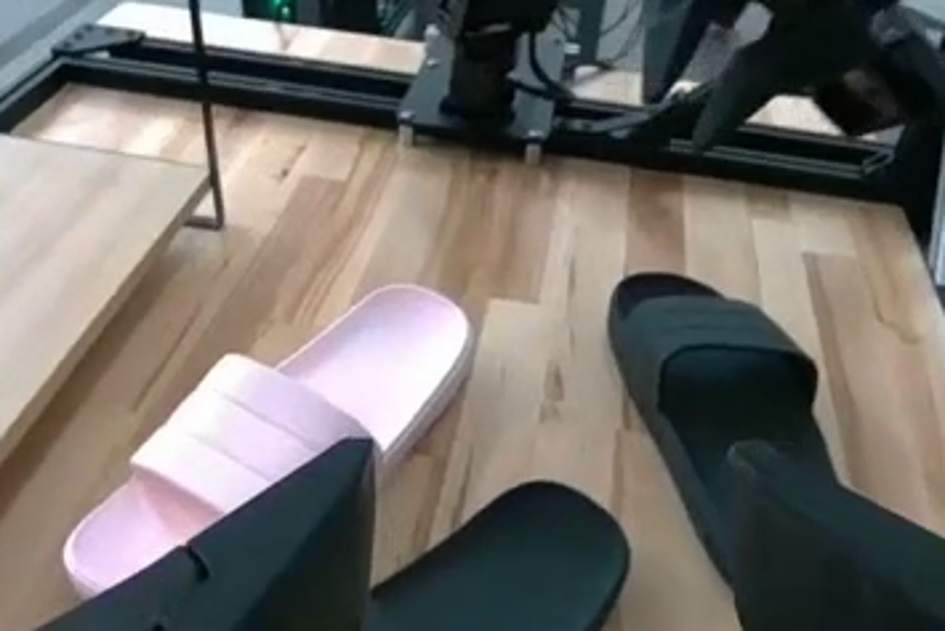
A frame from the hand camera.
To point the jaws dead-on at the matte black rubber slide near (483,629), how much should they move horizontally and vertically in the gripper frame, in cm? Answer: left 1.2 centimetres, down 19.0 centimetres
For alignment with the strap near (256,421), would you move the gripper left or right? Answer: left
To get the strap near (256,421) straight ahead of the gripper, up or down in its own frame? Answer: down
